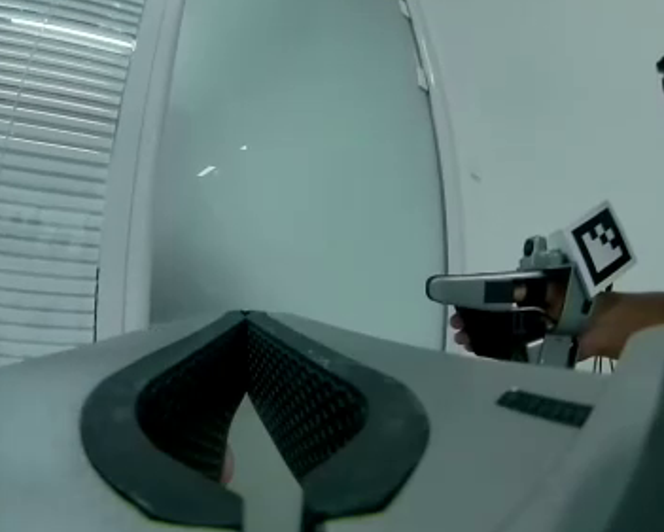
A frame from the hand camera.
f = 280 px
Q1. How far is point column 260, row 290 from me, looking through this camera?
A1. Around 487 mm.

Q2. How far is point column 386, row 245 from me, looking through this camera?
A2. Around 704 mm.

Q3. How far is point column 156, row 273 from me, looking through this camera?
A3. Around 361 mm.

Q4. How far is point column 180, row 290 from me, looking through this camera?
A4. Around 391 mm.

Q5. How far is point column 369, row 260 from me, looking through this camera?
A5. Around 667 mm.

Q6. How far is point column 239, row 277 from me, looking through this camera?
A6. Around 457 mm.

